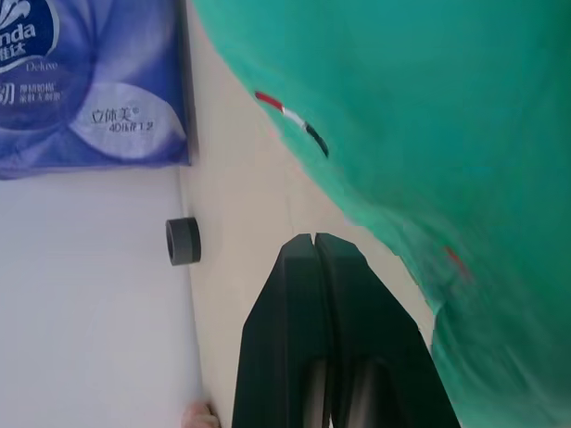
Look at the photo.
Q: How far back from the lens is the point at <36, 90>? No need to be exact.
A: 38 centimetres
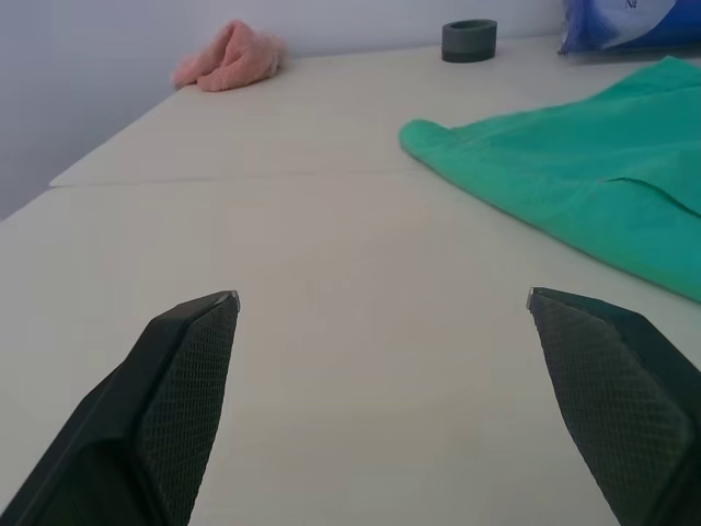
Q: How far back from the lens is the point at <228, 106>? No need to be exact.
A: 46 centimetres
